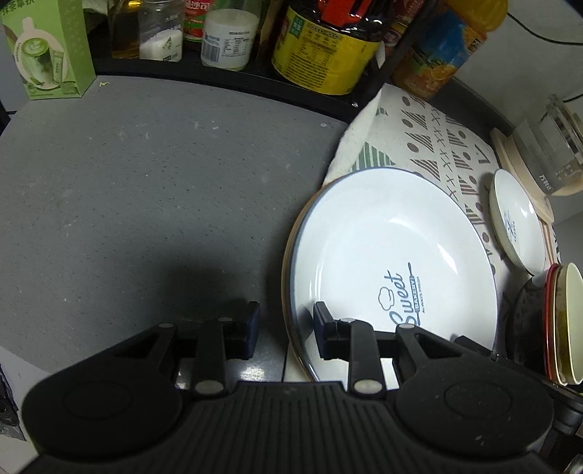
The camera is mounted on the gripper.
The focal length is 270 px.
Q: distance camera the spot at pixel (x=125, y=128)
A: 206 mm
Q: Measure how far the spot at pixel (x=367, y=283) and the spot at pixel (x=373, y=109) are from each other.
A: 173 mm
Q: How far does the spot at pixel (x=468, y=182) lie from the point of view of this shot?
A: 322 mm
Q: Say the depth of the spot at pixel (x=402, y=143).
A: 297 mm
